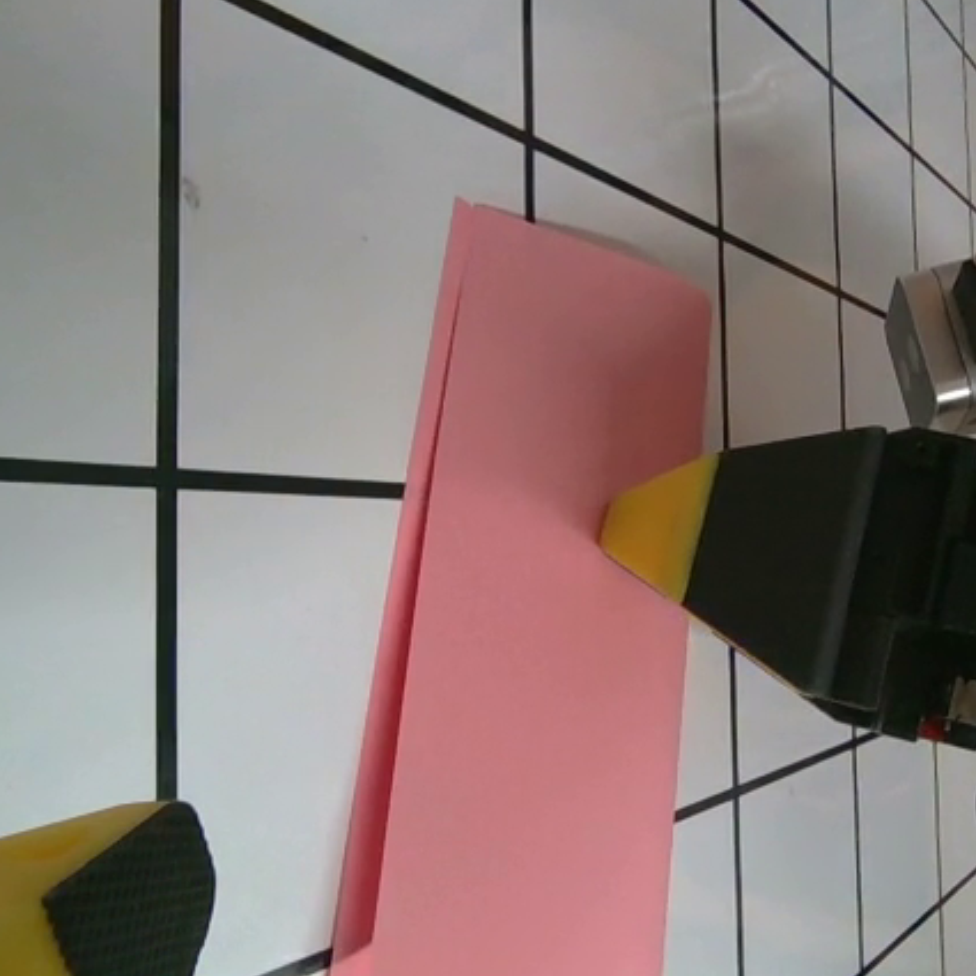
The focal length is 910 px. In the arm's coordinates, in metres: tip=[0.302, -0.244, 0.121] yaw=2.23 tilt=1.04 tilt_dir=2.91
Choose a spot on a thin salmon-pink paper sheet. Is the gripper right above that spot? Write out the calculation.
Thin salmon-pink paper sheet: at (513, 802)
Spot straight below the gripper: (124, 750)
Error right in the image: about 0.098 m
Error up in the image: about -0.023 m
Image right, in the arm's axes = (cos(yaw), sin(yaw)) = (cos(2.23), sin(2.23)) = (-0.612, 0.790)
Image up, in the arm's axes = (-sin(yaw), cos(yaw)) = (-0.790, -0.612)
Move = error right * image right + error up * image up = 0.098 * (-0.612, 0.790) + (-0.023) * (-0.790, -0.612) = (-0.042, 0.091) m
Target = tip + move = (0.302, -0.244) + (-0.042, 0.091) = (0.260, -0.153) m
Length of the move = sqrt((-0.042)^2 + 0.091^2) = 0.100 m
Lined up (within 0.02 m)? 0.100 >= 0.02, so no
